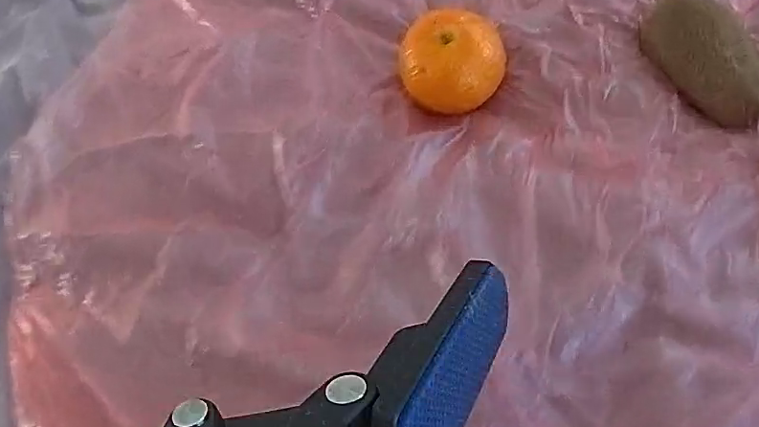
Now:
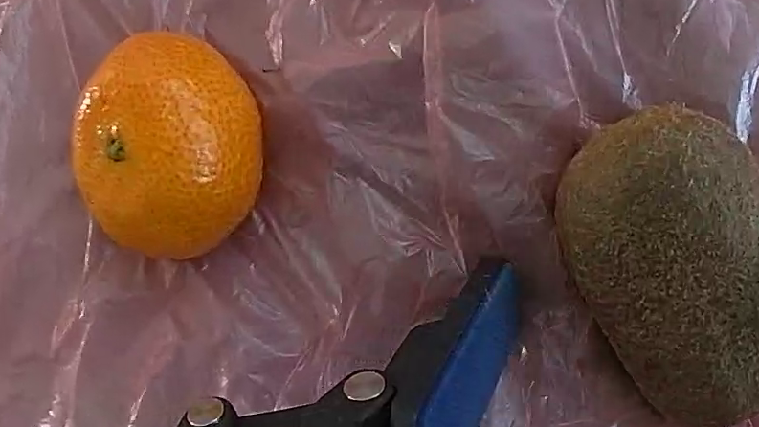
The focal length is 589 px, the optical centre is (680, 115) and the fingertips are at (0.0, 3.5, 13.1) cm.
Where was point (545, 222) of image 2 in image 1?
[640, 57]
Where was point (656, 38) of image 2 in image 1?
out of view
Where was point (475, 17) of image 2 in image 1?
out of view
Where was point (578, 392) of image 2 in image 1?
[680, 123]
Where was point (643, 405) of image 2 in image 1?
[713, 123]
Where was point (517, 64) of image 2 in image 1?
[607, 1]
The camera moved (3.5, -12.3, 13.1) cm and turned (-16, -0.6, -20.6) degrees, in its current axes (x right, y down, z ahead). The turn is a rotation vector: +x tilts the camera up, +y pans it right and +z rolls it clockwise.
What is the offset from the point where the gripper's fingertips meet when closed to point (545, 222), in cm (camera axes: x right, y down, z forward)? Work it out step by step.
Same point in image 1: (640, 57)
Lens distortion: small
With the camera's turn undone = (640, 57) rotated by (16, 0.6, 20.6) degrees = (699, -125)
Disparity in y = -125 - 222 = -347 px
Pixels from centre = -125 - 115 = -240 px
Depth = (focal length * move down - pixels from centre * move ahead) / disparity = (589 * (-12.3) - (-240) * 13.1) / (-347) = (-7244.7 - (-3144)) / (-347) = -4100.7 / (-347) = 11.8 cm
Right of the camera = (x - centre x) * depth / focal length = (545 - 680) * 11.8 / 589 = -2.7 cm
Down from the camera = (y - centre y) * depth / focal length = (222 - 115) * 11.8 / 589 = 2.1 cm
From the fingertips = (right, down, depth) - fingertips = (-2.7, 2.1, 11.8) - (0.0, 3.5, 13.1) = (-2.7, -1.4, -1.3) cm
Would the fingertips close on that exact spot? maybe
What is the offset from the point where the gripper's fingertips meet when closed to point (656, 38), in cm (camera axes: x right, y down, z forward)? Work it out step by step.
Same point in image 1: out of view, so can't triangulate
Depth by eye ~ 12.4 cm
Right of the camera = (x - centre x) * depth / focal length = (656 - 680) * 12.4 / 589 = -0.5 cm
Down from the camera = (y - centre y) * depth / focal length = (38 - 115) * 12.4 / 589 = -1.6 cm
From the fingertips = (right, down, depth) - fingertips = (-0.5, -1.6, 12.4) - (0.0, 3.5, 13.1) = (-0.5, -5.1, -0.7) cm
Would the fingertips close on that exact spot? no
